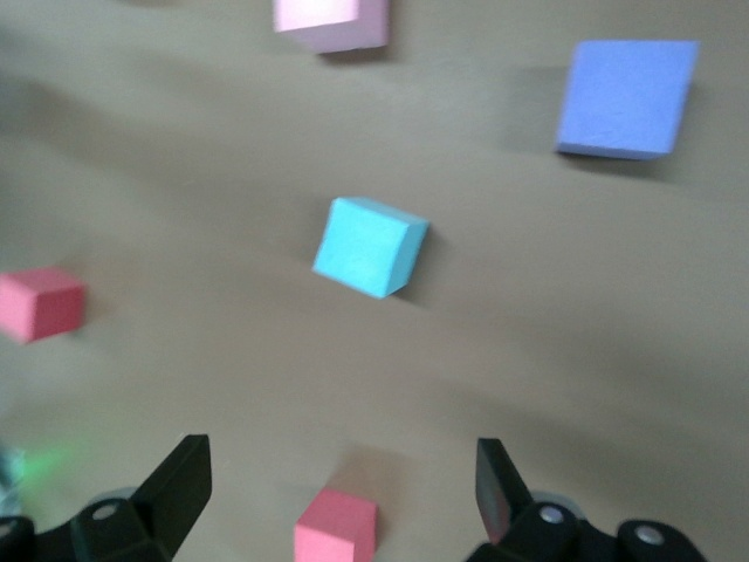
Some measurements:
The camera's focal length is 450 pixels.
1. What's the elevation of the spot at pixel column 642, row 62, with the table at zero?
0.065 m
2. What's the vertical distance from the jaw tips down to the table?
0.238 m
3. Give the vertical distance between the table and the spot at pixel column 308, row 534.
0.058 m
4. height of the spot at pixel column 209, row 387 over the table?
0.000 m
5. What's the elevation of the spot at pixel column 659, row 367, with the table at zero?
0.000 m
